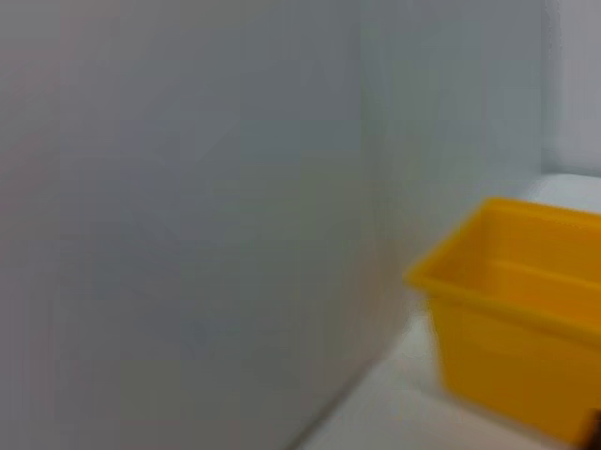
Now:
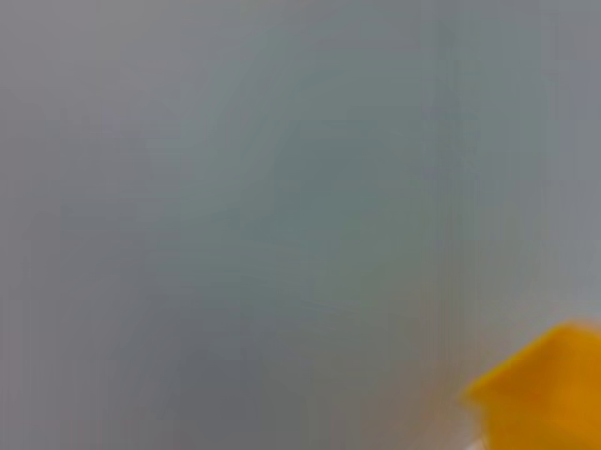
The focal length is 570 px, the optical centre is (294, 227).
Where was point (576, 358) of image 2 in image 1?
[510, 225]
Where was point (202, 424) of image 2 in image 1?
[139, 346]
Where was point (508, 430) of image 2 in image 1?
[452, 307]
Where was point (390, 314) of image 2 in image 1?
[327, 203]
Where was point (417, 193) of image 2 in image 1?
[347, 68]
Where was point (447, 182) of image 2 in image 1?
[378, 52]
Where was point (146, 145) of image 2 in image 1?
[16, 34]
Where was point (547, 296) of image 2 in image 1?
[476, 164]
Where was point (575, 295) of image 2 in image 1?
[502, 160]
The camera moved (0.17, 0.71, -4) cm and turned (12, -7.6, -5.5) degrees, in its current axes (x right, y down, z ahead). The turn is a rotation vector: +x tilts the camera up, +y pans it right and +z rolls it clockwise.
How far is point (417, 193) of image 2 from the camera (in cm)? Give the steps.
In image 1: (347, 68)
Lens distortion: small
With the camera's turn undone = (347, 68) rotated by (-12, 7.6, 5.5) degrees = (431, 198)
Parallax in x = 431 − 417 = 14 px
Pixels from centre = 431 − 294 = 137 px
Depth = (focal length × move right − pixels from centre × move ahead) ÷ parallax = (570 × 0.17 − 137 × (-4)) ÷ 14 = (96.9 − (-548)) ÷ 14 = 644.9 ÷ 14 = 46.1 cm
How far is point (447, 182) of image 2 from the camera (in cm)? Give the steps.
In image 1: (378, 52)
Lens distortion: small
With the camera's turn undone = (378, 52) rotated by (-12, 7.6, 5.5) degrees = (463, 185)
Parallax in x = 463 − 447 = 16 px
Pixels from centre = 463 − 294 = 169 px
Depth = (focal length × move right − pixels from centre × move ahead) ÷ parallax = (570 × 0.17 − 169 × (-4)) ÷ 16 = (96.9 − (-676)) ÷ 16 = 772.9 ÷ 16 = 48.3 cm
